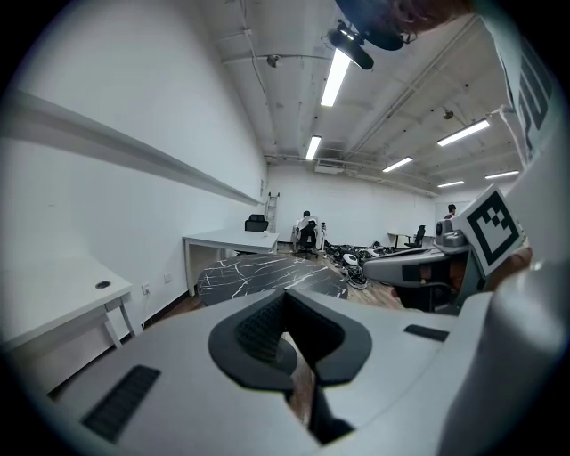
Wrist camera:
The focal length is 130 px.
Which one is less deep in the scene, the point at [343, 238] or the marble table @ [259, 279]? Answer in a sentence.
Out of the point at [343, 238] and the marble table @ [259, 279], closest to the camera is the marble table @ [259, 279].
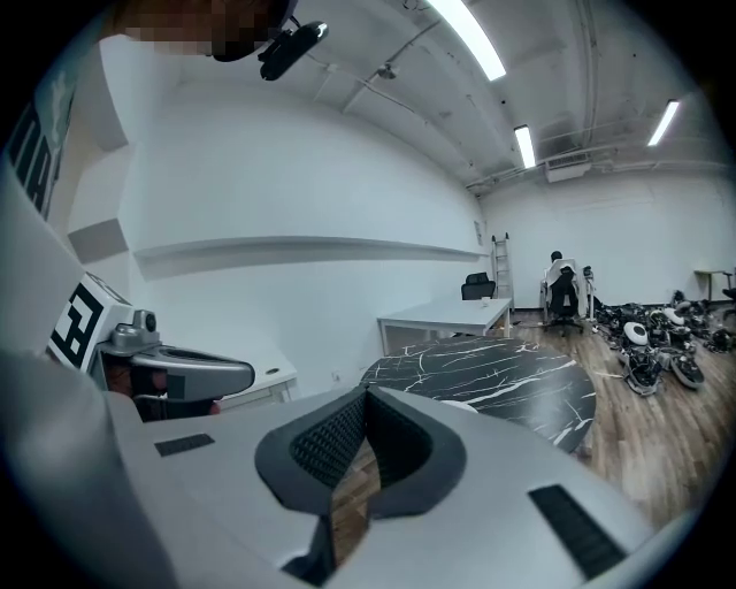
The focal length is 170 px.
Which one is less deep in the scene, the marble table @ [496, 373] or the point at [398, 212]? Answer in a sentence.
Out of the marble table @ [496, 373] and the point at [398, 212], closest to the camera is the marble table @ [496, 373].
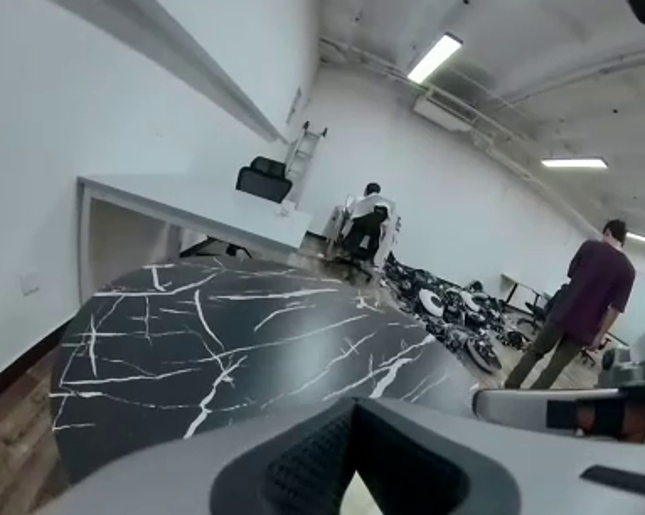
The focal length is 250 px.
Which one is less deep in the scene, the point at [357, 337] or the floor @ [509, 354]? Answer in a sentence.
Out of the point at [357, 337] and the floor @ [509, 354], closest to the camera is the point at [357, 337].
